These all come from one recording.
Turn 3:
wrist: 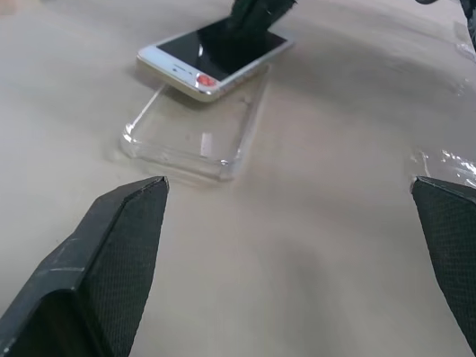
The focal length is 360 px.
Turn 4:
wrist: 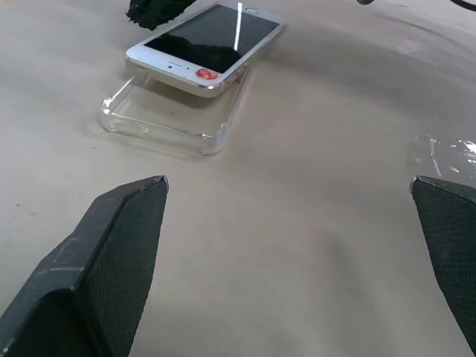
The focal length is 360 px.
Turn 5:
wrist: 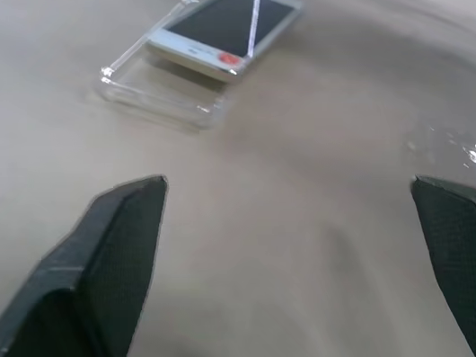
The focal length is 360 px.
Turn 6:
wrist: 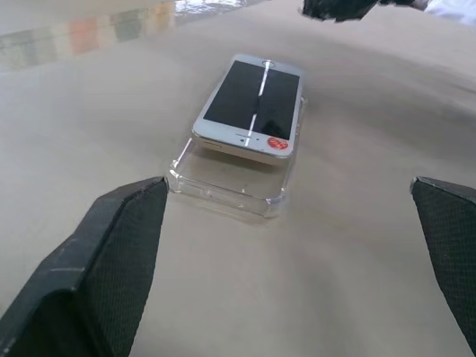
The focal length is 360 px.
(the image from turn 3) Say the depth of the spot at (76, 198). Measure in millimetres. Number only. 156
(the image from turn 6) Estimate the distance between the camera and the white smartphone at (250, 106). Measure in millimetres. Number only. 229
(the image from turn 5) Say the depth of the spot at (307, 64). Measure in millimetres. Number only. 235
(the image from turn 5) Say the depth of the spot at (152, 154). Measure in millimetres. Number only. 158
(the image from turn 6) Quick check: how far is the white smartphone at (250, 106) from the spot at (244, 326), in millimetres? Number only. 140
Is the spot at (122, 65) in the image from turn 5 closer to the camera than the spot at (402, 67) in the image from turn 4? Yes
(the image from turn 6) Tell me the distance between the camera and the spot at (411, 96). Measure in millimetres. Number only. 321
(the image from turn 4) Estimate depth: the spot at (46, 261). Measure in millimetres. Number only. 63
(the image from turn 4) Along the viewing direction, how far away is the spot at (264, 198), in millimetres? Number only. 155
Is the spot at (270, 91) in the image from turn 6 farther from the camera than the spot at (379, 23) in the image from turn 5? No
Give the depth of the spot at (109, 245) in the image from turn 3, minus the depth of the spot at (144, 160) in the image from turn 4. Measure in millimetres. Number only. -98
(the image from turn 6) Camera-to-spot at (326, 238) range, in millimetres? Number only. 171
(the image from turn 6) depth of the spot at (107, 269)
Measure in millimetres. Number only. 65
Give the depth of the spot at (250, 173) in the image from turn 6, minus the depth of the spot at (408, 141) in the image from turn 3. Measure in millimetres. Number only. -31
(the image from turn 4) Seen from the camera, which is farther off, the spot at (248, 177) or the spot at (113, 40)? spot at (113, 40)
